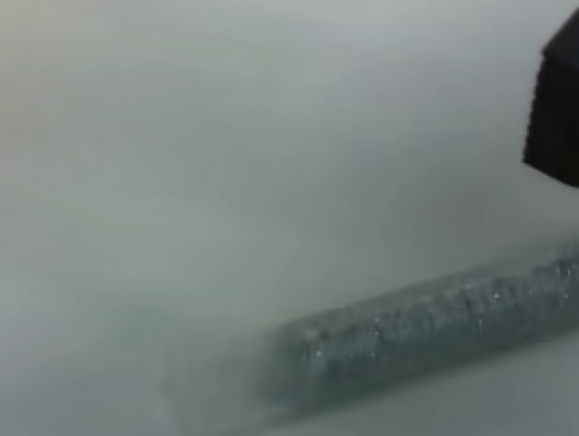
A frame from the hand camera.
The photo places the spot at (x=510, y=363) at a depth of 23.8 cm.
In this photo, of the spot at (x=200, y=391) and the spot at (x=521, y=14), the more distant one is the spot at (x=521, y=14).
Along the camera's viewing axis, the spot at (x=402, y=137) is 26.1 cm out.
